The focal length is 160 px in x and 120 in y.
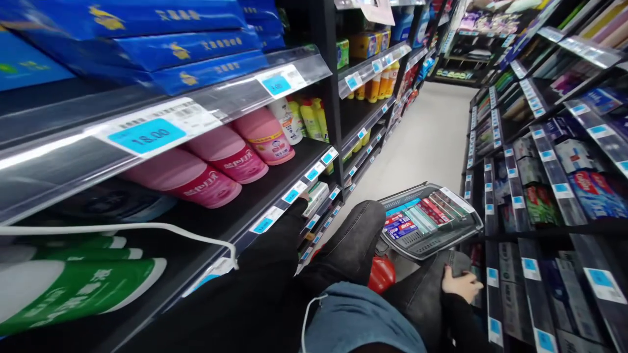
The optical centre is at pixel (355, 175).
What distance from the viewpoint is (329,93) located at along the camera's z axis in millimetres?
349

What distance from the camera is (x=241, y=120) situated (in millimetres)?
329

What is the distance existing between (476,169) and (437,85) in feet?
7.310

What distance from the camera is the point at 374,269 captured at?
55.3 centimetres

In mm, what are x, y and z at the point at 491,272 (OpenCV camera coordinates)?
(588, 557, 683)

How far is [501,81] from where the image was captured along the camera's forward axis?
1.532m

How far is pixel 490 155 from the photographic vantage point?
1177 millimetres

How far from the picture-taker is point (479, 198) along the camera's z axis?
1.099 m

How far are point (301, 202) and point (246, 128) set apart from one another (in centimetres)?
30.9

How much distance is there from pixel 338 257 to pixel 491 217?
0.912m

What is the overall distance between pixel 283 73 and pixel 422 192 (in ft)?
3.117

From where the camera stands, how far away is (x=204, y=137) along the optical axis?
289 millimetres

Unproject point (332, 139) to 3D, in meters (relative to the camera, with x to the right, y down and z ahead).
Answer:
(-0.076, -0.148, 0.500)

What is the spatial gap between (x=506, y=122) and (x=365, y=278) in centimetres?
178.8

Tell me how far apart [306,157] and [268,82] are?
0.320 meters

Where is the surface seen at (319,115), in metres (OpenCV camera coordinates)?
(-0.107, -0.230, 0.461)

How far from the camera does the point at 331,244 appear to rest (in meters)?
0.493

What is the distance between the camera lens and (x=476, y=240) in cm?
90.6
